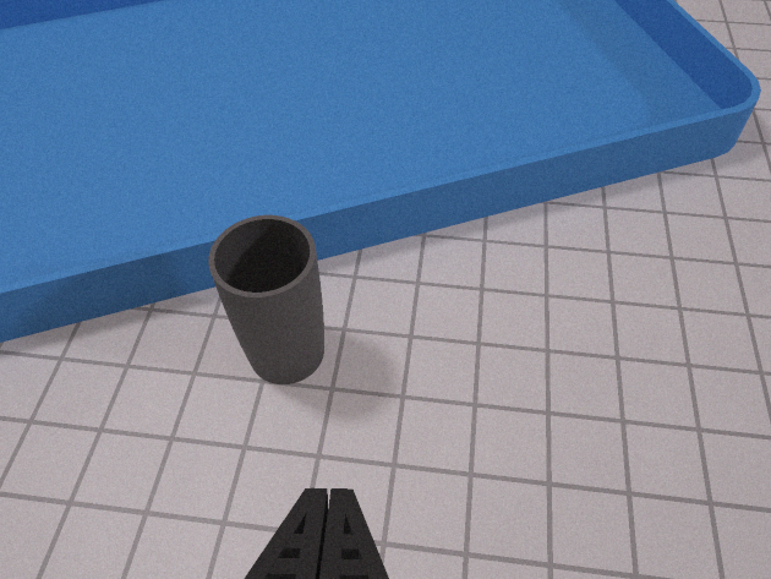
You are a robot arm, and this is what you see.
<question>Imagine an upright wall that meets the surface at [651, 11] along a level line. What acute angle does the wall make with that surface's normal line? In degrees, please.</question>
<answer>about 90 degrees</answer>
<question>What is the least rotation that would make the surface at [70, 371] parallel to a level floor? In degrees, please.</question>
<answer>about 0 degrees</answer>
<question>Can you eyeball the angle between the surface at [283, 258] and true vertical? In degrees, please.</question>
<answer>about 1 degree</answer>
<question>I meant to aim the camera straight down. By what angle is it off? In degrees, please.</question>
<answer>about 37 degrees</answer>
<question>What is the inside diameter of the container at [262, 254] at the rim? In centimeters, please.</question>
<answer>about 2.8 cm</answer>
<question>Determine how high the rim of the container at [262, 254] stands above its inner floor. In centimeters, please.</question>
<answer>about 5.1 cm</answer>
